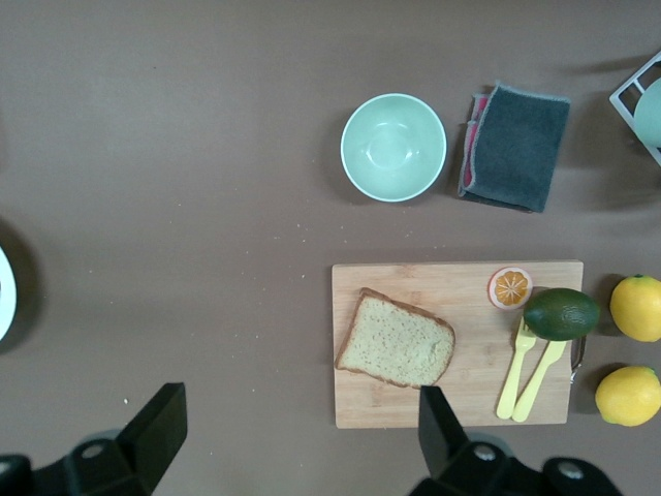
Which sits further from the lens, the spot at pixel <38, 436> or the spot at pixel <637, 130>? The spot at pixel <38, 436>
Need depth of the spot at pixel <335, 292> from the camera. 52.8 cm
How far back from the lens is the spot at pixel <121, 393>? 57.4 cm
